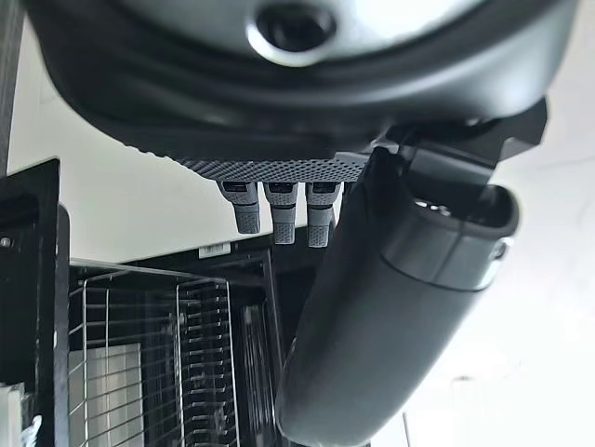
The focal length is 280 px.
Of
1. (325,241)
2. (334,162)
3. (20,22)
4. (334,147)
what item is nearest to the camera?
(334,147)

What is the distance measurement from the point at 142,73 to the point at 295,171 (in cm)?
5.7

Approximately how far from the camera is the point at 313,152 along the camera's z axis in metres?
0.07

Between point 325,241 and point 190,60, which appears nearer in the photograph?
point 190,60

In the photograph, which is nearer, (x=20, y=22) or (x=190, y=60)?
(x=190, y=60)

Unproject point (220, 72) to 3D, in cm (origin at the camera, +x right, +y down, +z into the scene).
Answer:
(-1.5, -2.7, 4.7)

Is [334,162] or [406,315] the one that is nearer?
[406,315]

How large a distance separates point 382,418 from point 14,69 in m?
1.05

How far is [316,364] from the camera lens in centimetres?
7.5

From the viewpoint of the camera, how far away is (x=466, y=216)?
5.2 cm

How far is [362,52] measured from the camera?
0.04 m

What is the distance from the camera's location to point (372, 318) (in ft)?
0.20

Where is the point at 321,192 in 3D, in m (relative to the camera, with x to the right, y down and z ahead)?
(0.006, -0.022, 0.146)

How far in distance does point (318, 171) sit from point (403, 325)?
0.06m

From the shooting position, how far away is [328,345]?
69 mm

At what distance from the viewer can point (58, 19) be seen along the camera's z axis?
0.04 m

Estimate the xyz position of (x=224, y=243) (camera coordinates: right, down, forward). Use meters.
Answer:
(-0.138, 0.014, 0.454)

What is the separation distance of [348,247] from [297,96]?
3.1 cm

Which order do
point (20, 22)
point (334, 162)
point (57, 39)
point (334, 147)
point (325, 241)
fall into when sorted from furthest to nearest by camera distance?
point (20, 22)
point (325, 241)
point (334, 162)
point (334, 147)
point (57, 39)

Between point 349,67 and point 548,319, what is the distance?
0.82 metres

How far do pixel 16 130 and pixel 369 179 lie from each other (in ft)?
3.13

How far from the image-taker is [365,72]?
0.150ft

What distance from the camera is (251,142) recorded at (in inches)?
2.43
